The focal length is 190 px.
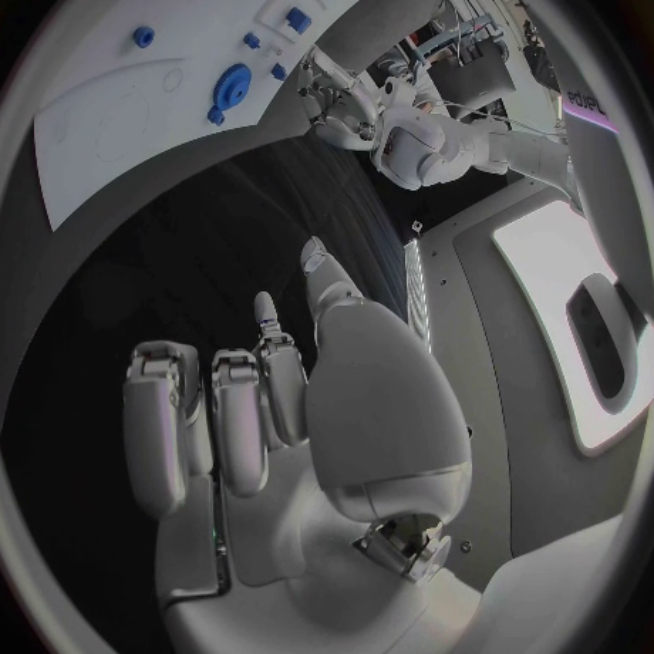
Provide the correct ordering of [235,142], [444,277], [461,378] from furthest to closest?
[444,277]
[461,378]
[235,142]

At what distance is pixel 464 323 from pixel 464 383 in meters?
0.511

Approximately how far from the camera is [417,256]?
2.608 metres

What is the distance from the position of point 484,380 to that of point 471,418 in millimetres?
276

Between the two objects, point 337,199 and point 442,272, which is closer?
point 337,199

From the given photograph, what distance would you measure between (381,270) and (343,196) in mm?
672

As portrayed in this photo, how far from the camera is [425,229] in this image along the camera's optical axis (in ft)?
8.829

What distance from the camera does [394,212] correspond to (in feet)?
8.713

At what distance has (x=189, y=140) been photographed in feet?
0.597

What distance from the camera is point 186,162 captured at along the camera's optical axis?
0.220m

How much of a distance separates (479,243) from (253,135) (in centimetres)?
256.8

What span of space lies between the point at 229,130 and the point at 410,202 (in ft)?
9.656

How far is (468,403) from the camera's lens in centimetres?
124.0

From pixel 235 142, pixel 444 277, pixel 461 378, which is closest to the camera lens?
pixel 235 142

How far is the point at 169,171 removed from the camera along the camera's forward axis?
0.196 metres

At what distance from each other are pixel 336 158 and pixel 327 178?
49.7cm

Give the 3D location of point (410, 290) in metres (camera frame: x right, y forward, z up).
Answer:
(1.096, 2.374, 0.383)

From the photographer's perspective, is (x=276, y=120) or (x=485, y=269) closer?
(x=276, y=120)

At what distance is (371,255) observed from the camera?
67.07 inches

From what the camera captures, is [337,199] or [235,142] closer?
[235,142]

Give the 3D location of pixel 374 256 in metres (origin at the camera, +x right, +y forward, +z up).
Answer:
(0.455, 1.744, 0.535)

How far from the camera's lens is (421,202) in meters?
2.474

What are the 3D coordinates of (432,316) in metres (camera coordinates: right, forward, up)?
(1.163, 1.922, 0.097)
